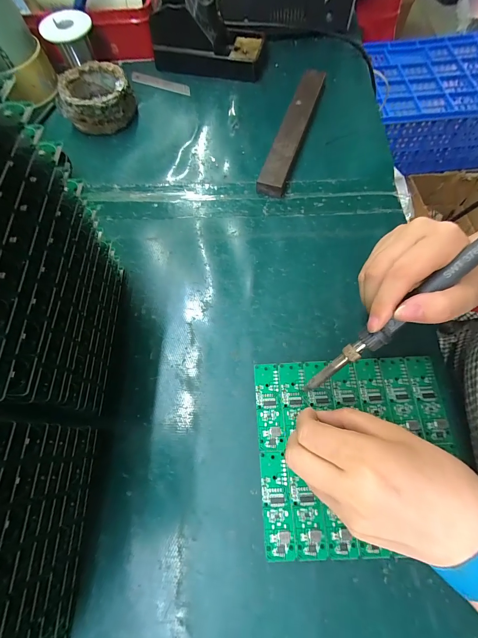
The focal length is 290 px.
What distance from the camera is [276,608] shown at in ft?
0.654

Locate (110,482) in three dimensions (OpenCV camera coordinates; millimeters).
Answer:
(-102, 130, 231)

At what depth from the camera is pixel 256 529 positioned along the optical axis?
0.708ft

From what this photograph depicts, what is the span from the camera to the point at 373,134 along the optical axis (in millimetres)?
366

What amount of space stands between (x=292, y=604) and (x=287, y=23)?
0.655 meters

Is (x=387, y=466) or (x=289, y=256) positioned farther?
(x=289, y=256)

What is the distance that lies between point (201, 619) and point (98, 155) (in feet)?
1.554

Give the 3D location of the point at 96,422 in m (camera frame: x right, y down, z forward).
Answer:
(-0.122, 0.088, 0.248)

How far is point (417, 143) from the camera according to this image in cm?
89.2

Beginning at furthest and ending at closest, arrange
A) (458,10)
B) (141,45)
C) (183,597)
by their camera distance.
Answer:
1. (458,10)
2. (141,45)
3. (183,597)

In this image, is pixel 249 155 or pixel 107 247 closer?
pixel 107 247

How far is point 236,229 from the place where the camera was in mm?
318

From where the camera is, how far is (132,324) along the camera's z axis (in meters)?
0.283

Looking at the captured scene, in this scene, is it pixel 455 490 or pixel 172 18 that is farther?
pixel 172 18

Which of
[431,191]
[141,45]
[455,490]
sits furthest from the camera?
[431,191]

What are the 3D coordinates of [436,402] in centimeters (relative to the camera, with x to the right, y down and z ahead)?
(16.0, 6.7, 23.5)

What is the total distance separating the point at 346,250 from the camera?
0.305 m

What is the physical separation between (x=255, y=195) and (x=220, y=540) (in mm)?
332

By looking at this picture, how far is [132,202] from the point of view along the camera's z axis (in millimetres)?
334

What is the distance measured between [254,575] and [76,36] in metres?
0.589

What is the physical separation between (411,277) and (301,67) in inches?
16.25

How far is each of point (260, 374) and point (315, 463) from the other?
8.9cm

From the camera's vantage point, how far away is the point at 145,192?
34.2 cm
